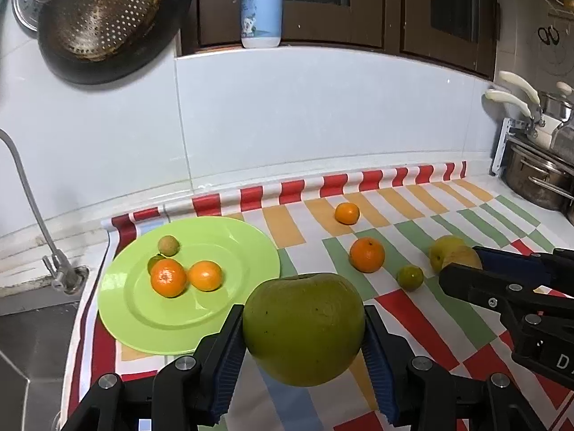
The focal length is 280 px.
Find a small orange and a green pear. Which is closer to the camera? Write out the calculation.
Small orange: at (367, 254), depth ≈ 30.1 cm
Green pear: at (305, 323), depth ≈ 9.0 cm
Depths: 9.0 < 30.1
Closer: green pear
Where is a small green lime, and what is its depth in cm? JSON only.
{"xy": [409, 277], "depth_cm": 28.3}
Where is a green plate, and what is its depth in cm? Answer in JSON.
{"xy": [148, 321], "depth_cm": 24.3}
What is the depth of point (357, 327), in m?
0.10
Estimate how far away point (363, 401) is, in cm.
19.2
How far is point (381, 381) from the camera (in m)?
0.08
